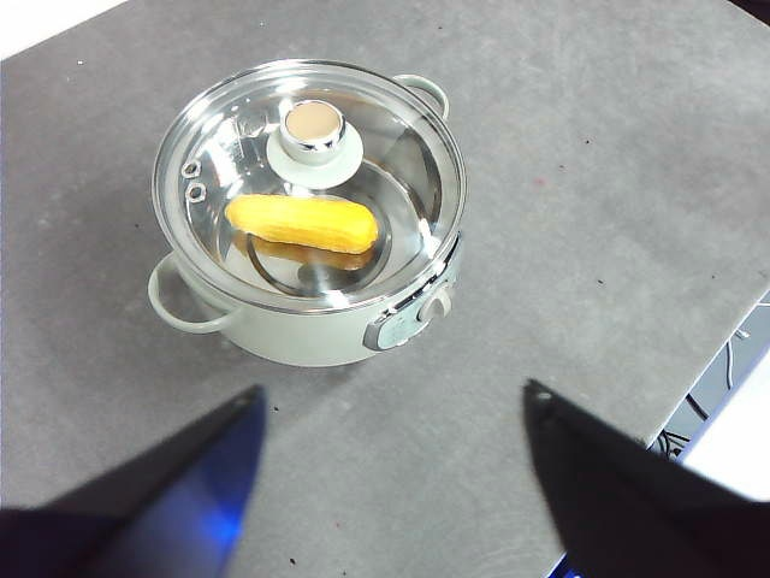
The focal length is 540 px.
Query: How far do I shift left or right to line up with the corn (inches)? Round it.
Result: 3 left
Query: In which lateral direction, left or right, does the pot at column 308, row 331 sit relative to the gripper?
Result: left
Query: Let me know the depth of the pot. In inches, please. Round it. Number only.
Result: 16
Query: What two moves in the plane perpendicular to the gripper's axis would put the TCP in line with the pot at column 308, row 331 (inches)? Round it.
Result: 2 left; 4 down
